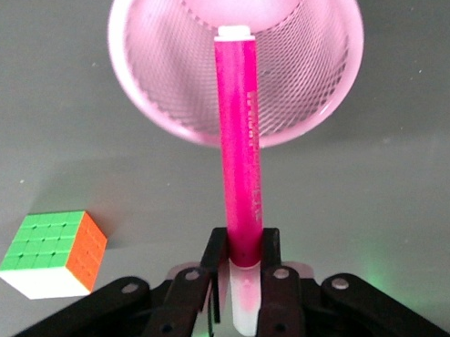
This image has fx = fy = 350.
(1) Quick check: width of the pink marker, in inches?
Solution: approximately 0.6 inches
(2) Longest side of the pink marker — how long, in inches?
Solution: approximately 3.9 inches
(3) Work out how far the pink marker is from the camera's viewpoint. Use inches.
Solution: approximately 4.9 inches
